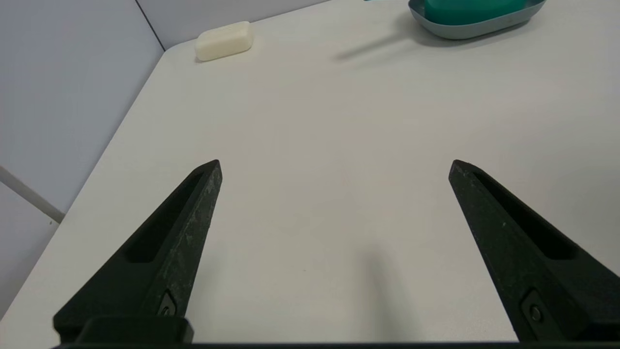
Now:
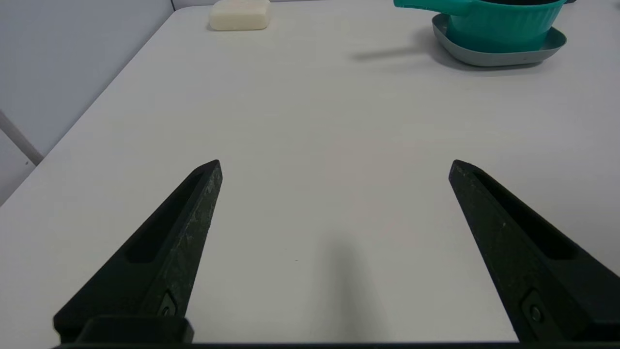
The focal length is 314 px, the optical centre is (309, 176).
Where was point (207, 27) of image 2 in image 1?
[195, 60]
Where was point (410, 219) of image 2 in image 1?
[412, 208]
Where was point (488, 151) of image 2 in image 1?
[485, 124]
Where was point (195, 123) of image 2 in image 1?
[195, 154]
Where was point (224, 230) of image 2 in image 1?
[233, 253]
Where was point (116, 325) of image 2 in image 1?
on the gripper
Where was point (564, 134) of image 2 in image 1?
[562, 90]
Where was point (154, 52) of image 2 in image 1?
[150, 94]
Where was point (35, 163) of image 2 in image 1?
[58, 221]
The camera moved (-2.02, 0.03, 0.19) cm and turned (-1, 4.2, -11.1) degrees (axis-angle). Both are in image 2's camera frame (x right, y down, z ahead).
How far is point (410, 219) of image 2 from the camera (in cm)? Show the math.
In image 1: (412, 208)
Lens distortion: small
Corrected for the turn = (412, 208) rotated by (1, -4.2, 11.1) degrees = (380, 219)
Shift in x = 380 - 410 = -30 px
Pixels from centre = 380 - 309 = 71 px
Depth = (focal length * move right - pixels from centre * move ahead) / shift = (314 * (-2.02) - 71 * 0.19) / (-30) = (-634.28 - 13.49) / (-30) = -647.77 / (-30) = 21.6 cm
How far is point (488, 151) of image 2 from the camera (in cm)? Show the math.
In image 1: (485, 124)
Lens distortion: small
Corrected for the turn = (485, 124) rotated by (1, -4.2, 11.1) degrees = (463, 152)
Shift in x = 463 - 488 = -25 px
Pixels from centre = 463 - 309 = 154 px
Depth = (focal length * move right - pixels from centre * move ahead) / shift = (314 * (-2.02) - 154 * 0.19) / (-25) = (-634.28 - 29.26) / (-25) = -663.54 / (-25) = 26.5 cm
